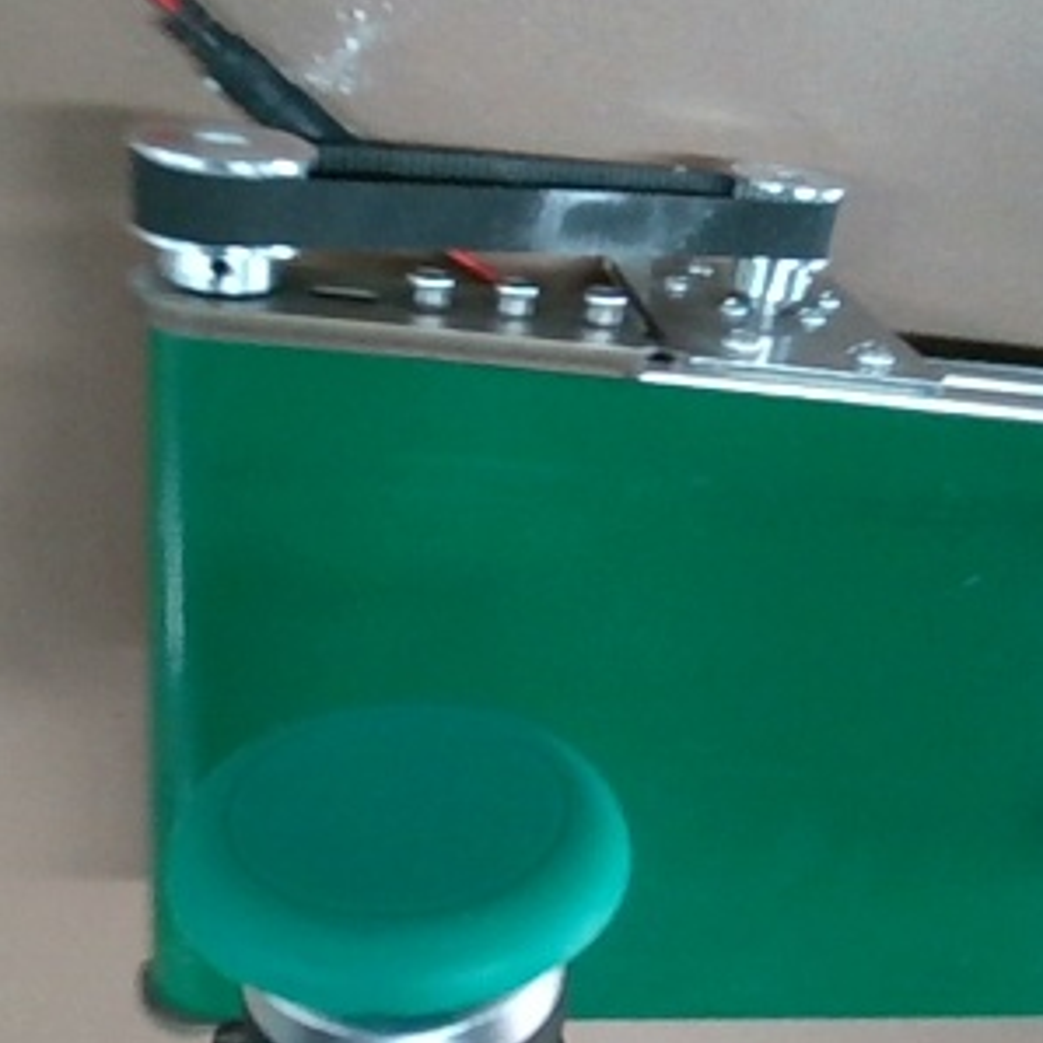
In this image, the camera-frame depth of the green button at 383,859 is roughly 11.1 cm.
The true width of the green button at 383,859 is 3.9 cm.
